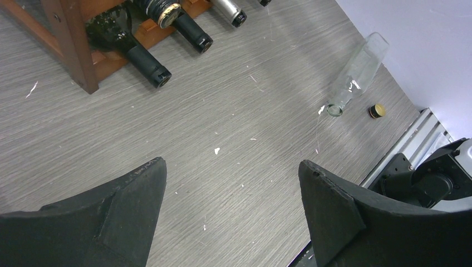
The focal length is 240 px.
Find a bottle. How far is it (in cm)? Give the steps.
Location: (349, 85)
Edge pixels: (344, 67), (369, 84)
Size in pixels = √((369 - 344)² + (84 - 67)²) = 30 px
Physical size ≈ 5.9 cm
Depth = focal length × physical size / size in pixels = 240 × 5.9 / 30 = 47.2 cm
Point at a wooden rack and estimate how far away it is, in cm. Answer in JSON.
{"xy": [91, 67], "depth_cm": 27.1}
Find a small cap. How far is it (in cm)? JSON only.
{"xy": [377, 108], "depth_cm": 50.4}
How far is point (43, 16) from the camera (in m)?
0.318
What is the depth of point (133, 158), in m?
0.306
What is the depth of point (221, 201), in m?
0.330
